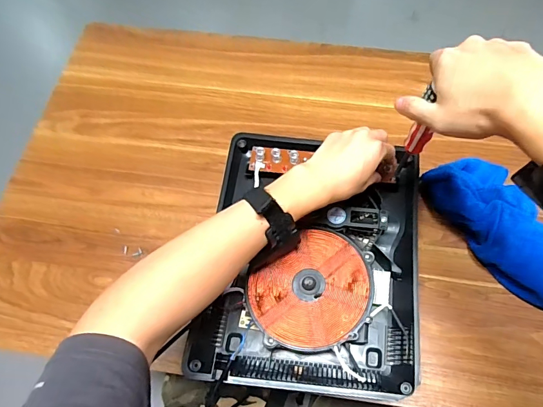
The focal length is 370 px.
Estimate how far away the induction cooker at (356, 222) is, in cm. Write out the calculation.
Edges: (302, 138), (302, 393)
Actual size ~ 34.2 cm
Apparent size = 393 - 138 = 255 px
Depth = focal length * actual size / apparent size = 370 * 34.2 / 255 = 49.6 cm
